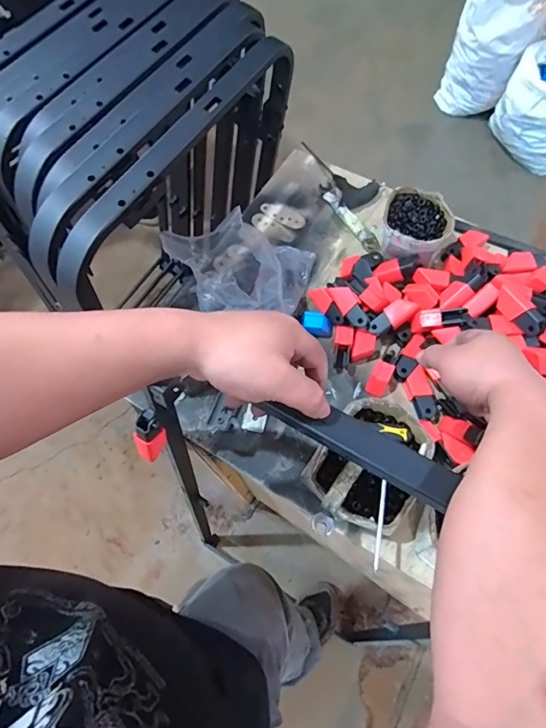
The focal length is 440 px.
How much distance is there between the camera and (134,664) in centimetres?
31.0

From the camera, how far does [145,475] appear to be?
1386 mm

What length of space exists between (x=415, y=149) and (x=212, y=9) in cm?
171.4

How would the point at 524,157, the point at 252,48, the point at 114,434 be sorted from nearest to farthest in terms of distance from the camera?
the point at 252,48
the point at 114,434
the point at 524,157

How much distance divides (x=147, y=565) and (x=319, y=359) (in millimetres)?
1165

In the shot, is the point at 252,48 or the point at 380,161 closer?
the point at 252,48

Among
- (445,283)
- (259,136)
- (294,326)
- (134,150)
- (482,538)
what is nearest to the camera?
(482,538)

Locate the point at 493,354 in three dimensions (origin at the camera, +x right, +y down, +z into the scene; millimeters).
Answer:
(190, -8, 376)

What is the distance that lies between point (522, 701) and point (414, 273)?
626 millimetres

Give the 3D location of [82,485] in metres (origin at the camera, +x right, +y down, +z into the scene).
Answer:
(-0.609, 0.391, 1.396)

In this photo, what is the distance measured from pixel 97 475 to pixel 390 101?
209.1 centimetres

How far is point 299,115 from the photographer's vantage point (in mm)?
2077

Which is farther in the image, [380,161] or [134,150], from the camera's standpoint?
[380,161]

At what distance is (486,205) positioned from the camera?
2003 millimetres

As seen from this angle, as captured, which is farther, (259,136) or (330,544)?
(330,544)

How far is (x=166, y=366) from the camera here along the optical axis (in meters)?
0.31

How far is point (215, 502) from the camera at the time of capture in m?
1.35

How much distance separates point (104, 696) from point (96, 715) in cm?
1.3

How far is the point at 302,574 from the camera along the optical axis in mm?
1294

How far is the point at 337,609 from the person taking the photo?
1.20 m

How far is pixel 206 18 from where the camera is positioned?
63.3 cm

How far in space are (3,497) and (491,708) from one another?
60.72 inches

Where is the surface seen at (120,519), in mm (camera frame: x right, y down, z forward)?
(-476, 486, 1361)
